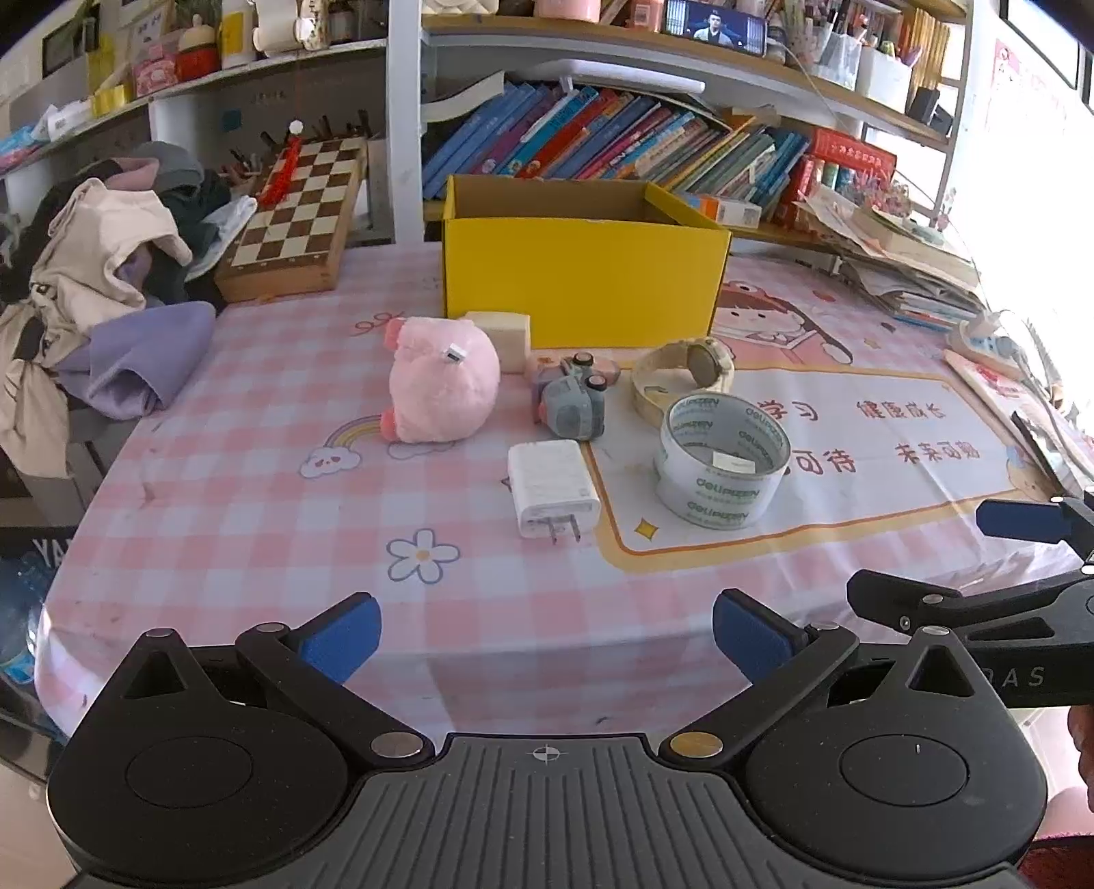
Input: To head to the tape roll, should the open yellow box at pixel (x=582, y=288) move down or up in the image?
A. down
B. up
Output: A.
Input: Select right or left: which side of the open yellow box at pixel (x=582, y=288) is the chessboard case at pixel (x=298, y=219) on in the image?
A. right
B. left
Output: B.
Input: With respect to the image's vertical axis, is the chessboard case at pixel (x=298, y=219) displaced down or up from the cream watch?
A. down
B. up
Output: B.
Input: Which way, left or right, should the white charger be dragged across the image to reach the tape roll?
A. left
B. right
Output: B.
Input: Assuming the chessboard case at pixel (x=298, y=219) stays put, should the white charger be carried down or up in the picture to reach it?
A. up
B. down
Output: A.
Input: Is the pink plush pig slimmer than 10 cm?
A. No
B. Yes
Output: B.
Input: With the camera as the reference point, is the pink plush pig closer or farther than the chessboard case at pixel (x=298, y=219)?
A. closer
B. farther
Output: A.
Input: Which way must the pink plush pig move to reach the cream watch, left or right?
A. left
B. right
Output: B.
